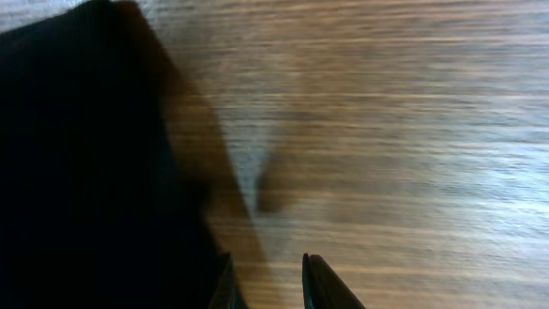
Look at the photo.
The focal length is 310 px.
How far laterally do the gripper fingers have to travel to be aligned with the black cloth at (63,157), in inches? 2.7in to the left
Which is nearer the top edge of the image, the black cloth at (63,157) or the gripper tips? the black cloth at (63,157)
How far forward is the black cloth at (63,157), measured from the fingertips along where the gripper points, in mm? 17mm
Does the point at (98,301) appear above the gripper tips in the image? no
